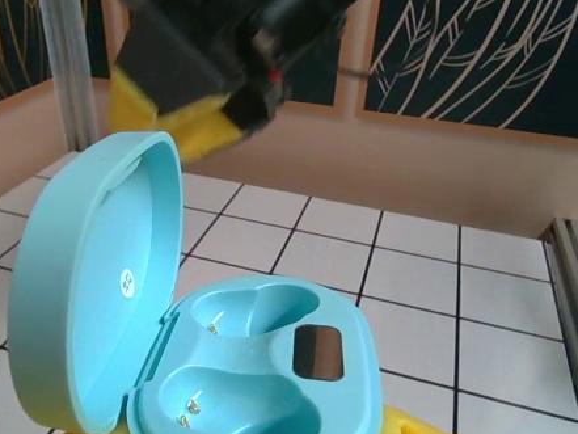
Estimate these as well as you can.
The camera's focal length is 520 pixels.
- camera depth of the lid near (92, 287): 8.3 cm.
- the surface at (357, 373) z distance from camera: 8.4 cm.
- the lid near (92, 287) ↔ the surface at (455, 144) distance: 69.8 cm.
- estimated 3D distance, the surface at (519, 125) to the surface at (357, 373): 68.4 cm.
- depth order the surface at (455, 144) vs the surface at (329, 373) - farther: The surface at (455, 144).
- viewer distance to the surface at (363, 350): 9.0 cm.
